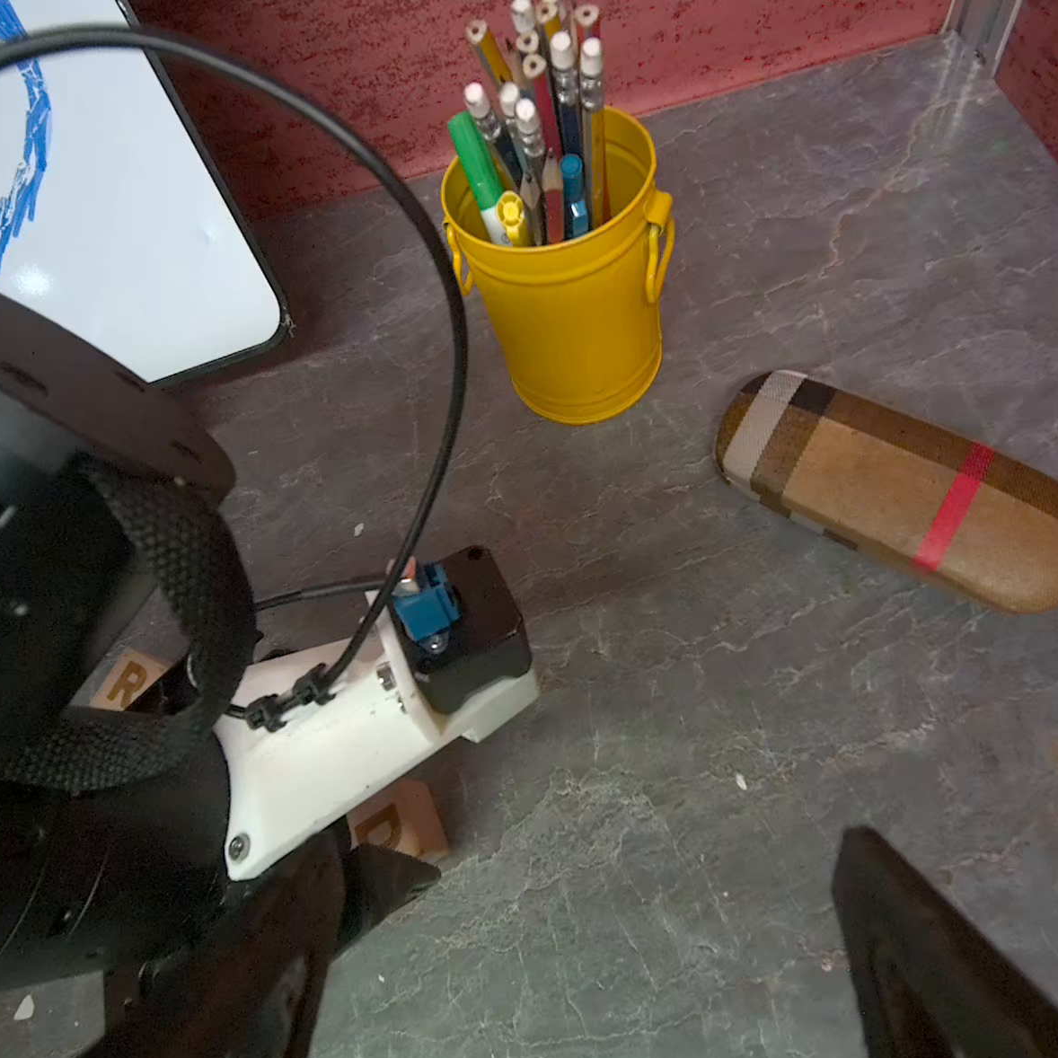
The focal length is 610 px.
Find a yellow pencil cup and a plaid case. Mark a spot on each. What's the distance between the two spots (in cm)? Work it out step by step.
Yellow pencil cup: pixel (570, 297), depth ≈ 26.8 cm
Plaid case: pixel (906, 491), depth ≈ 25.9 cm
Difference across the image ≈ 16.5 cm
Depth difference = 26.8 - 25.9 = 0.9 cm
Straight-line distance = sqrt(difference across the image^2 + depth difference^2) = sqrt(16.5^2 + 0.9^2) = 16.5 cm
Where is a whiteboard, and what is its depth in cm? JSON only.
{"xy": [44, 185], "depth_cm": 28.4}
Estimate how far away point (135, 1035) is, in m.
0.060
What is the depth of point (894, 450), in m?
0.265
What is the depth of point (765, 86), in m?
0.444
